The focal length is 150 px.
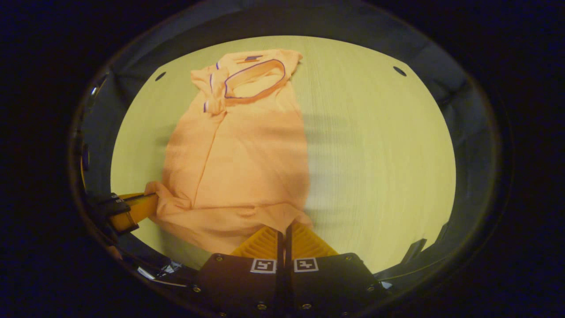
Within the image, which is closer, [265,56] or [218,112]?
[218,112]

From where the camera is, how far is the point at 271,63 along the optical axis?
19.9cm

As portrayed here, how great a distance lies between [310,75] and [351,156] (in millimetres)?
208

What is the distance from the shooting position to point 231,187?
183 millimetres

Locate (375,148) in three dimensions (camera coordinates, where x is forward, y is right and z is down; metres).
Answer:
(0.199, 0.154, -0.027)

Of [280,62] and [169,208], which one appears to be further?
[280,62]

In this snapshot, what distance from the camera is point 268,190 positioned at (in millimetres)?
182

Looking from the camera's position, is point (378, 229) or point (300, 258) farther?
point (378, 229)

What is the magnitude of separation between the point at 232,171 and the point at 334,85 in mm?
265

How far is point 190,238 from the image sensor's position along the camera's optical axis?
0.16 meters

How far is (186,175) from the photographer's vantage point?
18.6cm

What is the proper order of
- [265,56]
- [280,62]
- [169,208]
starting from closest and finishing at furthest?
[169,208] < [280,62] < [265,56]

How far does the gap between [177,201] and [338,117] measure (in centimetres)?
30.8

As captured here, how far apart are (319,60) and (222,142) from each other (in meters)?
0.32

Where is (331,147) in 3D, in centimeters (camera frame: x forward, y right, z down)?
(20.1, 7.2, -2.6)

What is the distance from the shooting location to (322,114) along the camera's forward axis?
0.709 ft

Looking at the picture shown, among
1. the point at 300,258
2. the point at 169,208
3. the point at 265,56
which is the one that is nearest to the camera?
the point at 300,258

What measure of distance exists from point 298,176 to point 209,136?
0.16 meters

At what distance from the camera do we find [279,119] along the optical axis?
0.21 m

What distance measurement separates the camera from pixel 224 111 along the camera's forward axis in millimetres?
208

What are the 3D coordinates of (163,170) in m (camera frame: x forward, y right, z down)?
(0.189, -0.217, 0.017)

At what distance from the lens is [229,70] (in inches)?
9.69

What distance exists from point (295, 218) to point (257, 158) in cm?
10.3
